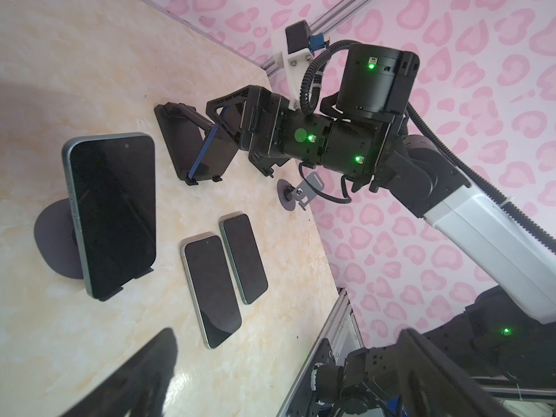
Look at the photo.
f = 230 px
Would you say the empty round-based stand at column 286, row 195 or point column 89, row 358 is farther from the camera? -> the empty round-based stand at column 286, row 195
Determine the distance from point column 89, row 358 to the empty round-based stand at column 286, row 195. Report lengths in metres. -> ~0.470 m
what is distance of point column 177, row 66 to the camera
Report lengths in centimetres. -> ~43.1 cm
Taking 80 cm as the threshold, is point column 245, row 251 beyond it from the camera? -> no
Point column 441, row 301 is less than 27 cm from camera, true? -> no
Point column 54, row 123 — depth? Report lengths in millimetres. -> ~262 mm
